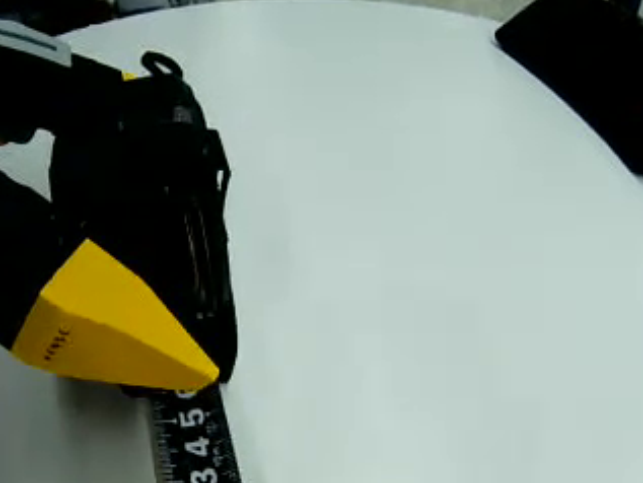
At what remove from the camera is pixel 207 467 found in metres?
0.102

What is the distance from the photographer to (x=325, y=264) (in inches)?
7.40

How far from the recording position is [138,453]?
124 mm

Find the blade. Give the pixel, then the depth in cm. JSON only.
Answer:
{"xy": [199, 473], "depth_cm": 10.0}

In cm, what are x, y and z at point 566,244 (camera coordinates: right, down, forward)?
(14.4, -0.6, 22.2)

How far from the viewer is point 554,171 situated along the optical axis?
0.266 meters

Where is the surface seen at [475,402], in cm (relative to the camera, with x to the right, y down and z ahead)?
(6.4, 6.0, 15.5)

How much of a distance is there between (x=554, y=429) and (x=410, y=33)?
0.376 metres

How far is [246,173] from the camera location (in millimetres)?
221

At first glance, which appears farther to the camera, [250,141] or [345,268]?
[250,141]

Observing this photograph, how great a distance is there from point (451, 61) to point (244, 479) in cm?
37.3

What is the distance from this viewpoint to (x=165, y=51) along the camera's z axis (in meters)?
0.333

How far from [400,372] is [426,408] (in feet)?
0.058

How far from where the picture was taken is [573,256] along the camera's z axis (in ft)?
0.712

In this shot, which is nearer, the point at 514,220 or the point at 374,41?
the point at 514,220

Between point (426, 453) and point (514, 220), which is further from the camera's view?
point (514, 220)

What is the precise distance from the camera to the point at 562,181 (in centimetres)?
26.0

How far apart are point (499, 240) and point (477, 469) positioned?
11.8 centimetres
